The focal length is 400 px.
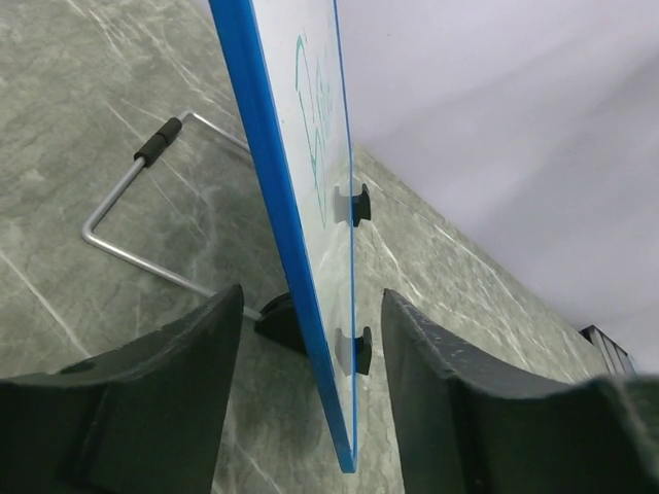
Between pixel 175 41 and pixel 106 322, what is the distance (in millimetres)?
305

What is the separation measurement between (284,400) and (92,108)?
0.724 ft

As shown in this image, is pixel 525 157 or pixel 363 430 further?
pixel 525 157

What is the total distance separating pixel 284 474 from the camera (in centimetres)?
18.8

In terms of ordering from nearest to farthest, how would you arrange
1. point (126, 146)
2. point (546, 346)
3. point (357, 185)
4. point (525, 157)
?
point (126, 146) < point (357, 185) < point (546, 346) < point (525, 157)

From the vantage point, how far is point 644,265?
525 mm

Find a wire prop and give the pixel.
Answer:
(115,191)

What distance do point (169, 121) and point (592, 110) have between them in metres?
0.442

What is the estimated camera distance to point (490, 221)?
53.6 centimetres

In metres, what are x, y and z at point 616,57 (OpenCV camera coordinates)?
(0.300, -0.200, 0.415)

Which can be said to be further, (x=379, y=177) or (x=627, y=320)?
(x=627, y=320)

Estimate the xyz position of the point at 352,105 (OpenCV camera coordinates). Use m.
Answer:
(0.031, -0.180, 0.503)

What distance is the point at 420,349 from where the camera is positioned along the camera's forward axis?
0.090 m

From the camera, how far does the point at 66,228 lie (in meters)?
0.198

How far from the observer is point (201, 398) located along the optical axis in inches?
4.01

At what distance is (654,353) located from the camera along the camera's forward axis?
1.953 ft

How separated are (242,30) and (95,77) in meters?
0.280

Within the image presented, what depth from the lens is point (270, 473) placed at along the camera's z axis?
0.605ft
